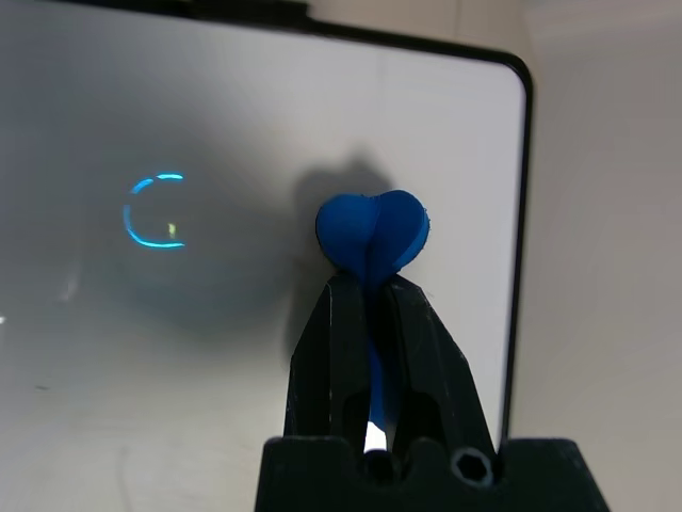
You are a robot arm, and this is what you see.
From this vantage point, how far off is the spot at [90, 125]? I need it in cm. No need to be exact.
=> 11 centimetres
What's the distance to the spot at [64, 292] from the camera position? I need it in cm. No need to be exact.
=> 12 centimetres
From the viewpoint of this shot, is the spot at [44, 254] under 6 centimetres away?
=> Nope
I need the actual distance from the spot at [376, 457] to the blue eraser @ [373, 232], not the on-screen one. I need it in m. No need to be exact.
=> 0.07 metres
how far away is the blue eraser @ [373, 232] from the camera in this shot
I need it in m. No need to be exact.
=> 0.12 metres
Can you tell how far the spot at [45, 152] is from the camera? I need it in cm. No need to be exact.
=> 11 centimetres
